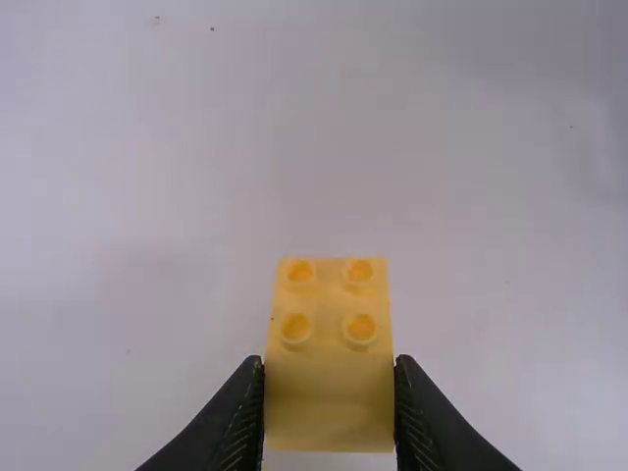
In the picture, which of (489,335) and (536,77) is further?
(536,77)

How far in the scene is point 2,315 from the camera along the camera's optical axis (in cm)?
17.4

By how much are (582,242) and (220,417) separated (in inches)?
8.76

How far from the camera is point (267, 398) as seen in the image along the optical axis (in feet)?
0.296

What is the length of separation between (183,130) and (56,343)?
12.1cm

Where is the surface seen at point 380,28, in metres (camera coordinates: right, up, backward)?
(0.036, 0.130, -0.235)

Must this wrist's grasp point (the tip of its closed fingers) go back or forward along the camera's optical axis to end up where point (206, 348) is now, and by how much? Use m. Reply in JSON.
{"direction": "forward", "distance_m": 0.085}

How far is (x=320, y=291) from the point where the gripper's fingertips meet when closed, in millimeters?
21

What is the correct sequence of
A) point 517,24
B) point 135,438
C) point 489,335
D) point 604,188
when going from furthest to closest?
point 517,24, point 604,188, point 489,335, point 135,438

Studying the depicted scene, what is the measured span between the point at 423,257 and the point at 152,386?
0.145 m

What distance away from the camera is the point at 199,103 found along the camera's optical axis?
0.211 meters

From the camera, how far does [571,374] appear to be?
0.194m

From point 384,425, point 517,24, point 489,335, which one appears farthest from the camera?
point 517,24

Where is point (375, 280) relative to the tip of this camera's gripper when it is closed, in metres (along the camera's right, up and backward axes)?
(0.013, 0.024, -0.004)

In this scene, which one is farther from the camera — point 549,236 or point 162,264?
point 549,236

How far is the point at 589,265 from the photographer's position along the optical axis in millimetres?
210

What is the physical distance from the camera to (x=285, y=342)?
0.092 meters

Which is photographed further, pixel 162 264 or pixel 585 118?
pixel 585 118

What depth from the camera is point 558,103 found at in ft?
0.769

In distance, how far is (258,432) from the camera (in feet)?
0.281

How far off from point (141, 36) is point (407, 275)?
0.659 feet

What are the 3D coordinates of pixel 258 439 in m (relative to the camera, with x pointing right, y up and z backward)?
(-0.014, -0.045, -0.085)

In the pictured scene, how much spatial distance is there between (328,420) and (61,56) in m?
0.237

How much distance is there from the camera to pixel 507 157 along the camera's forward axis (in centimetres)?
22.1

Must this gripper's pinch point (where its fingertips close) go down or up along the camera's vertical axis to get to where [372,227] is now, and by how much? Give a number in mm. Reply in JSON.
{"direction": "up", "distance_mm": 41}

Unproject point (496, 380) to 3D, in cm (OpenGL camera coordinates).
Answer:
(8.6, -7.0, -18.9)

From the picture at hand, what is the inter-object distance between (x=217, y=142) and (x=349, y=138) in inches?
2.85
